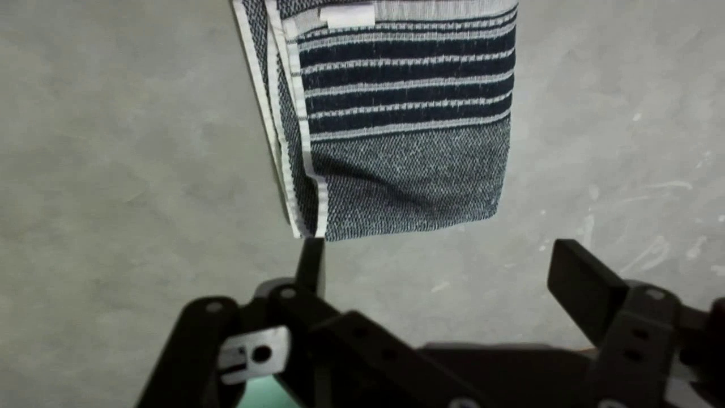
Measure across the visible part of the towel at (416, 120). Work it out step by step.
True size: about 21.6 cm
Opposite edges: (263, 120), (510, 120)
Apparent size = 510 - 263 = 247 px
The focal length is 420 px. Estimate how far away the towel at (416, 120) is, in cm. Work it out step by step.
Distance = focal length * true size / apparent size = 420 * 21.6 / 247 = 36.7 cm
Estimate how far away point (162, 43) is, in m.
0.339
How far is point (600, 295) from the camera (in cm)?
12.8
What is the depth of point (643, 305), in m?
0.111
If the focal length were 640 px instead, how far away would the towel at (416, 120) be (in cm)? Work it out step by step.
Distance = focal length * true size / apparent size = 640 * 21.6 / 247 = 56.0 cm
